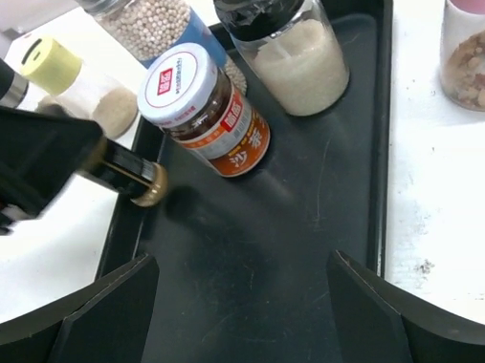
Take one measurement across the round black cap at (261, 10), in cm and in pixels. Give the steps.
Physical size: about 5.0 cm
Endpoints: (216, 10), (297, 10)
Size in the image = 297 - 216 = 81 px
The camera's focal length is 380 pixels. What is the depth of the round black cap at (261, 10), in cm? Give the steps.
Distance from the camera = focal length * physical size / size in the image = 380 * 5.0 / 81 = 23.5 cm
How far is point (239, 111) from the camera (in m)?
0.269
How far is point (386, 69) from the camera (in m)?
0.258
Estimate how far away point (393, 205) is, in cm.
24.7
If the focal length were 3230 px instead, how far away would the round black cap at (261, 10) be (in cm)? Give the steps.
Distance from the camera = focal length * physical size / size in the image = 3230 * 5.0 / 81 = 199.4 cm
